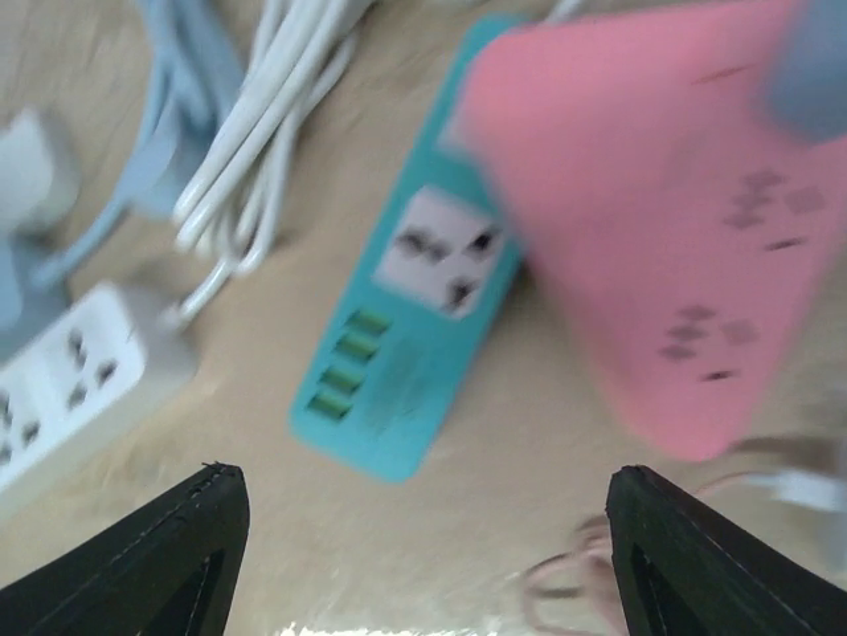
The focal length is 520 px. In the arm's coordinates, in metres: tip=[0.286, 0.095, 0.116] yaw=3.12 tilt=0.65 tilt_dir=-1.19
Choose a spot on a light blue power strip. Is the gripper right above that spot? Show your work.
Light blue power strip: pixel (428, 288)
Spot straight below the gripper: (509, 440)
Offset right in the picture ≈ -0.021 m
Offset up in the picture ≈ 0.053 m
Picture right, in the arm's axes = (cos(yaw), sin(yaw)) = (cos(3.12), sin(3.12)) = (-1.000, 0.022)
Picture up, in the arm's axes = (-sin(yaw), cos(yaw)) = (-0.022, -1.000)
Move = offset right × picture right + offset up × picture up = -0.021 × (-1.000, 0.022) + 0.053 × (-0.022, -1.000) = (0.020, -0.053) m
New position = tip + move = (0.286, 0.095) + (0.020, -0.053) = (0.306, 0.042) m
Distance to move = √(0.020² + (-0.053)²) = 0.057 m
Lined up (within 0.02 m)? 0.057 ≥ 0.02, so no
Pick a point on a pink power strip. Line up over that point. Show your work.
Pink power strip: pixel (680, 225)
Spot straight below the gripper: (509, 440)
Offset right in the picture ≈ 0.056 m
Offset up in the picture ≈ 0.065 m
Picture right, in the arm's axes = (cos(yaw), sin(yaw)) = (cos(3.12), sin(3.12)) = (-1.000, 0.022)
Picture up, in the arm's axes = (-sin(yaw), cos(yaw)) = (-0.022, -1.000)
Move = offset right × picture right + offset up × picture up = 0.056 × (-1.000, 0.022) + 0.065 × (-0.022, -1.000) = (-0.057, -0.064) m
New position = tip + move = (0.286, 0.095) + (-0.057, -0.064) = (0.229, 0.031) m
Distance to move = √((-0.057)² + (-0.064)²) = 0.086 m
Lined up to begin with (within 0.02 m)? 0.086 ≥ 0.02, so no
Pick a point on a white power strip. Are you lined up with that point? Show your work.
White power strip: pixel (110, 361)
Spot straight below the gripper: (509, 440)
Offset right in the picture ≈ -0.165 m
Offset up in the picture ≈ 0.030 m
Picture right, in the arm's axes = (cos(yaw), sin(yaw)) = (cos(3.12), sin(3.12)) = (-1.000, 0.022)
Picture up, in the arm's axes = (-sin(yaw), cos(yaw)) = (-0.022, -1.000)
Move = offset right × picture right + offset up × picture up = -0.165 × (-1.000, 0.022) + 0.030 × (-0.022, -1.000) = (0.164, -0.034) m
New position = tip + move = (0.286, 0.095) + (0.164, -0.034) = (0.450, 0.061) m
Distance to move = √(0.164² + (-0.034)²) = 0.167 m
Lined up (within 0.02 m)? 0.167 ≥ 0.02, so no
